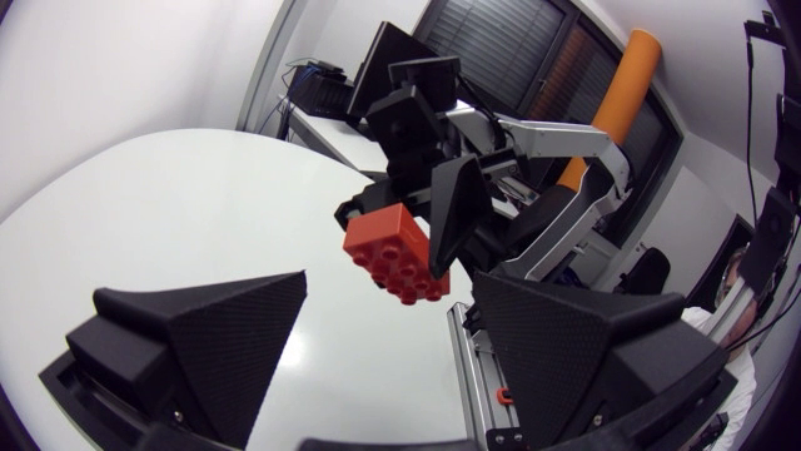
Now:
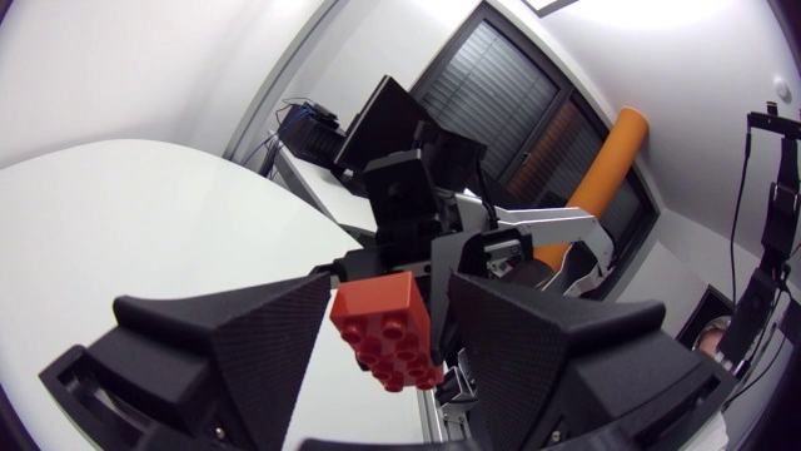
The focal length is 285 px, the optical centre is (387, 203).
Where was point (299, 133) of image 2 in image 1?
[308, 92]
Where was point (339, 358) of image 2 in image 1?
[370, 298]
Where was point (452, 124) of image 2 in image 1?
[462, 59]
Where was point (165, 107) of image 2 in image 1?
[171, 96]
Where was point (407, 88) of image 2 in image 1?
[409, 30]
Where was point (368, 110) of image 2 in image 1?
[372, 58]
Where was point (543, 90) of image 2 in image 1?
[549, 17]
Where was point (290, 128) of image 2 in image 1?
[299, 89]
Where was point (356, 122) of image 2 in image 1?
[361, 71]
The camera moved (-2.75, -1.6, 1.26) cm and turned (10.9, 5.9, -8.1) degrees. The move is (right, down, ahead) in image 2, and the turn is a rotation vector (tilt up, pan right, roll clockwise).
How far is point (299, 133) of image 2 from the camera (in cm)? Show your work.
Match in image 1: (308, 92)
Lens distortion: too large to triangulate
Depth by eye ≈ 125.3 cm
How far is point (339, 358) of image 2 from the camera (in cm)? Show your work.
Match in image 1: (370, 298)
Lens distortion: too large to triangulate
Depth by eye ≈ 43.1 cm
